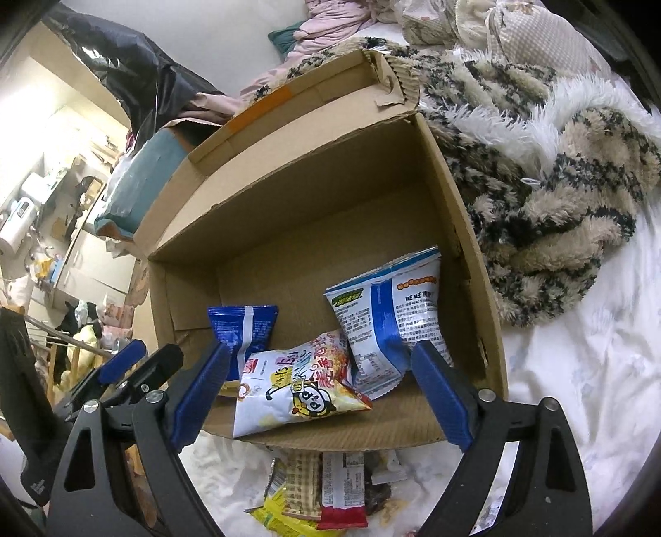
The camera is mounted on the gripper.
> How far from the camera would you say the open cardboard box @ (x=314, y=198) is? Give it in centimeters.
Maybe 20.6 centimeters.
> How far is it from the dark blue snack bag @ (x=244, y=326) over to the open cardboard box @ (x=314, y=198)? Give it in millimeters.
Best guess: 143 millimeters.
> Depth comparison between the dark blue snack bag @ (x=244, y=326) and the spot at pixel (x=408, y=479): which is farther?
The dark blue snack bag @ (x=244, y=326), I'd say.
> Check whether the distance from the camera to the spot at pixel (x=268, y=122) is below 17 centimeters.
No
